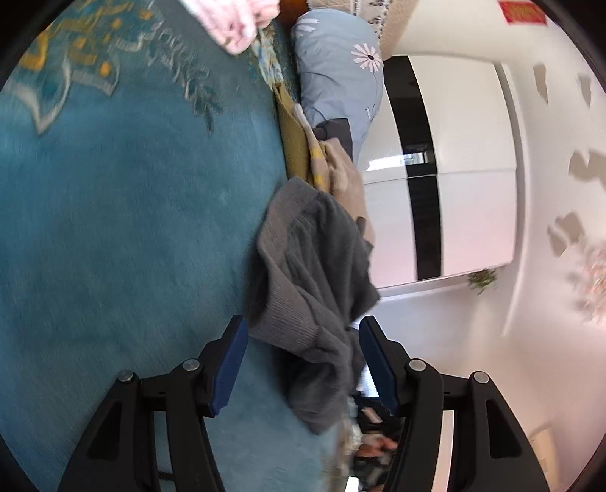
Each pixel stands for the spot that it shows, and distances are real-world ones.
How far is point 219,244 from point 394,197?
190.0 cm

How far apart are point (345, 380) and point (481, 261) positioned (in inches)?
96.55

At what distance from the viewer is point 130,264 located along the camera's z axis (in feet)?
0.253

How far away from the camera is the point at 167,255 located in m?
0.101

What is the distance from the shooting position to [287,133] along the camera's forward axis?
1.107 feet

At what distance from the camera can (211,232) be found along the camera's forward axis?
14.0cm

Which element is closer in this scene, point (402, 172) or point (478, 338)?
point (402, 172)

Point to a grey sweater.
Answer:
[314, 273]

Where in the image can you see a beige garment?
(347, 177)

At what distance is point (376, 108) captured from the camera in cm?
74.6

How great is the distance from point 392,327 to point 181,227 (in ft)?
11.573

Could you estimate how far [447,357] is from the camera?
7.630ft

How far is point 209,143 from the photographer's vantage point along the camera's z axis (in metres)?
0.146

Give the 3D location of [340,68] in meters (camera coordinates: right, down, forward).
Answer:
(0.123, -0.609, 0.546)

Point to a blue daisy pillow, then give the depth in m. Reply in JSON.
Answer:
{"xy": [341, 76], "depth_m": 0.556}

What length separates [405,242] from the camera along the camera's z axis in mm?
1941

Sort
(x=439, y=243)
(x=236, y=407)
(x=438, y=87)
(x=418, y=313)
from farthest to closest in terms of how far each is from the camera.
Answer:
(x=418, y=313) > (x=439, y=243) > (x=438, y=87) > (x=236, y=407)

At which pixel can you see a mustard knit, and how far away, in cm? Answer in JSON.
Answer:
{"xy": [293, 148], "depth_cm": 34.1}

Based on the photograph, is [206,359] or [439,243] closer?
[206,359]

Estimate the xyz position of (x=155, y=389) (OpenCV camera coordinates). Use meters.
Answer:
(-0.052, 0.046, 0.062)

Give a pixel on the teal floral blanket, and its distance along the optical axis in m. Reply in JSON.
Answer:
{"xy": [125, 242], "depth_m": 0.075}

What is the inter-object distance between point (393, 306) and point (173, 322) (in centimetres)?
389.6
